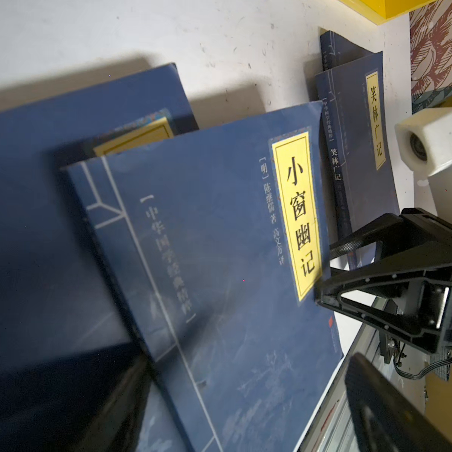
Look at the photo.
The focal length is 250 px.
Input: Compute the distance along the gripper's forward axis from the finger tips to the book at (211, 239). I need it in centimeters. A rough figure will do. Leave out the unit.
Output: 3
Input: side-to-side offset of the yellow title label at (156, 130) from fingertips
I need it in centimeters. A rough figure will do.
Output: 3 left
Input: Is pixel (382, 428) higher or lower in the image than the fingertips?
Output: lower
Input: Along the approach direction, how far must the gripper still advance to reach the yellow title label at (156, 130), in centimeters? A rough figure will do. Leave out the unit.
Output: 4
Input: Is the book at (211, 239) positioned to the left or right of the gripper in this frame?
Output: left
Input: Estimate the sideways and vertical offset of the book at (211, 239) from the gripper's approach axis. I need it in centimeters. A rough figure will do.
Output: 1 left and 3 up
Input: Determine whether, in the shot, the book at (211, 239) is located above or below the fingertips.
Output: above
